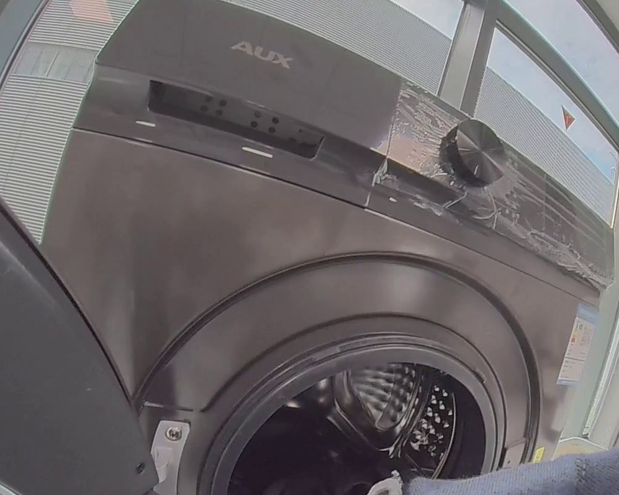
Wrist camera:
The 3D distance between the spot at column 533, row 443 and the spot at column 331, row 425 comes to thirty-four centimetres.
The 3D distance between the spot at column 438, row 184 and the spot at column 582, row 254 comes to twenty-two centimetres.
The 3D distance between the spot at column 293, row 313 and the spot at column 488, row 312 comes to nineteen centimetres.
The spot at column 533, row 443 appears at a camera distance of twenty-nine centimetres.
From the viewpoint of this photo, the spot at column 582, row 254 is twenty-nine centimetres away.
The camera is separated from the spot at column 120, row 303 by twenty centimetres.
From where the picture was taken, the spot at column 438, row 184 is about twenty-four centimetres away.
